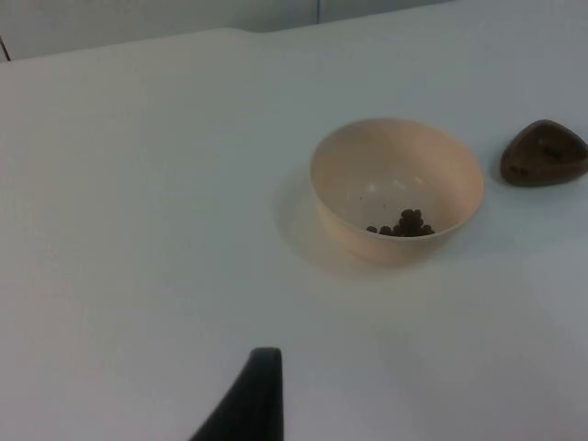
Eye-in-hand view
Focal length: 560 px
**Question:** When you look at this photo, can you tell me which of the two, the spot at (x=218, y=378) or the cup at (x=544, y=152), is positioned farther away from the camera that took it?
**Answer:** The cup at (x=544, y=152)

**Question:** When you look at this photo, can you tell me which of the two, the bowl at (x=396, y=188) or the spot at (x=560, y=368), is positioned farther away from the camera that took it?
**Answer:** The bowl at (x=396, y=188)

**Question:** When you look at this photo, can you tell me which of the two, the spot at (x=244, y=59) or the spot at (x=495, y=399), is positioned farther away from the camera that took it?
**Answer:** The spot at (x=244, y=59)

